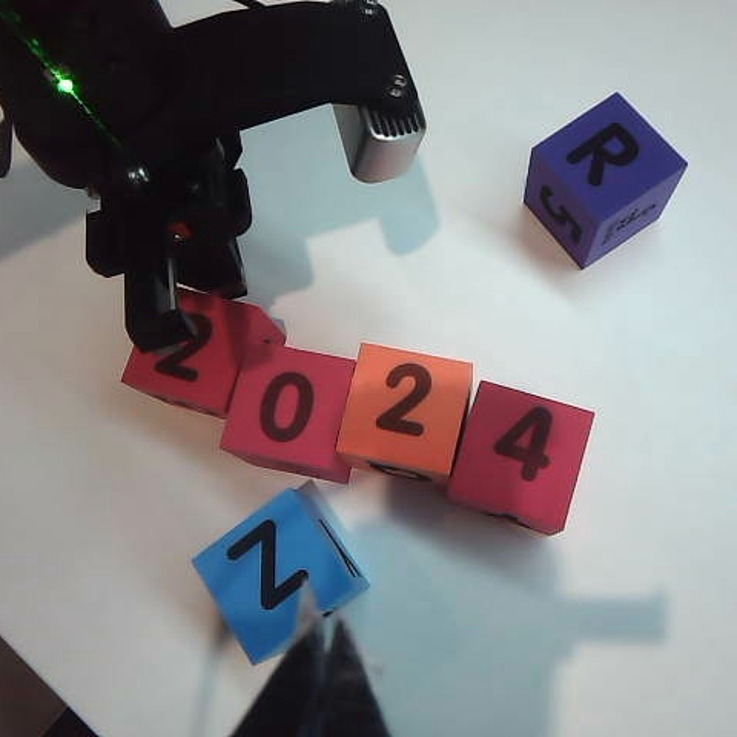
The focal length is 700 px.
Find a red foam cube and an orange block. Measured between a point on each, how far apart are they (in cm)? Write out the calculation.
Red foam cube: pixel (521, 456), depth: about 29.0 cm
Orange block: pixel (407, 398), depth: about 30.1 cm
Difference in the image plane: about 5.3 cm
Depth difference = 30.1 - 29.0 = 1.1 cm
Distance = sqrt(difference in the image plane^2 + depth difference^2) = sqrt(5.3^2 + 1.1^2) = 5.4 cm
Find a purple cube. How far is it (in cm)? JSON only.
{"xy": [602, 180], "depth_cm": 32.2}
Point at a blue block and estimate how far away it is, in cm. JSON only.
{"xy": [287, 548], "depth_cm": 28.8}
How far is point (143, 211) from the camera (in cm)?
22.5
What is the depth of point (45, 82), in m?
0.203
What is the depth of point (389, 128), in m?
0.231
